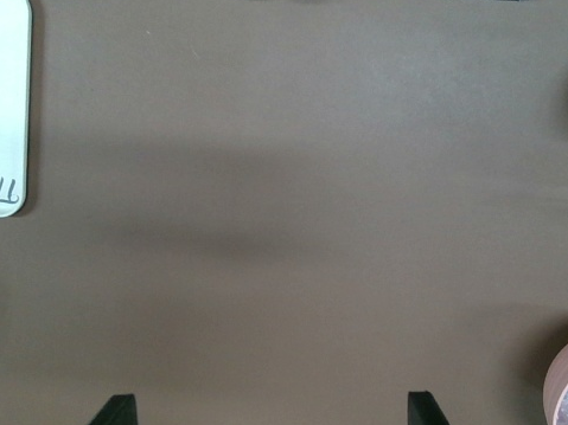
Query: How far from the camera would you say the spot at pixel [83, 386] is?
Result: around 0.611 m
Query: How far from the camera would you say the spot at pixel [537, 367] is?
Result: around 0.548 m
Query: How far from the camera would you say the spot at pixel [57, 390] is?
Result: around 0.616 m
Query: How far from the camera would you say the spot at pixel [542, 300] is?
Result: around 0.530 m
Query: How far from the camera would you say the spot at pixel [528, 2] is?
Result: around 0.467 m
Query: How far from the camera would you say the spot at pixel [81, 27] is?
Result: around 0.514 m
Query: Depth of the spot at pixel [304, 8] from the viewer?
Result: around 0.489 m
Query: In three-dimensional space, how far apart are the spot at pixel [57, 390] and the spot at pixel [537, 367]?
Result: around 0.626 m
